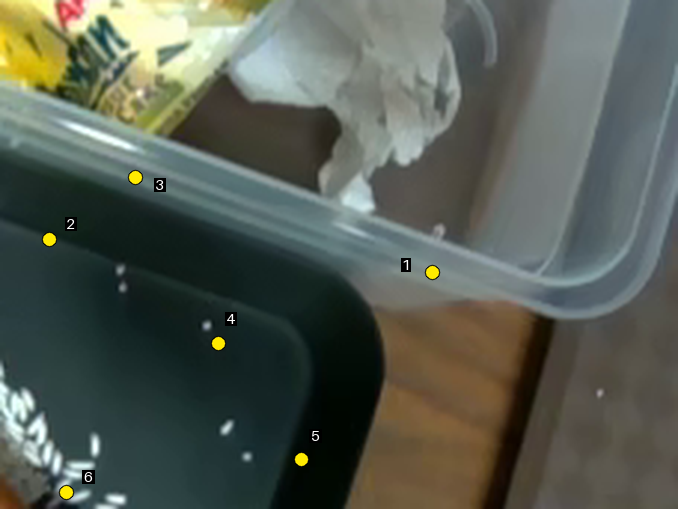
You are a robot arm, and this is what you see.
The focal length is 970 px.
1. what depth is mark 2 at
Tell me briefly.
Depth: 26.4 cm.
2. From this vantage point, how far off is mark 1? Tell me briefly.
Estimated at 19.7 cm.
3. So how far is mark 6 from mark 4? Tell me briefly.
About 5.8 cm, straight-line.
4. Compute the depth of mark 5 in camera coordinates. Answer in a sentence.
I'd say 26.8 cm.
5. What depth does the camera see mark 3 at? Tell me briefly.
20.0 cm.
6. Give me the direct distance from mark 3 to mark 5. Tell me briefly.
Close to 10.5 cm.
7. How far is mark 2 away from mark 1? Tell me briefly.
Looks like 12.0 cm.
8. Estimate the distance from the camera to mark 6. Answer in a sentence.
It's about 25.4 cm away.
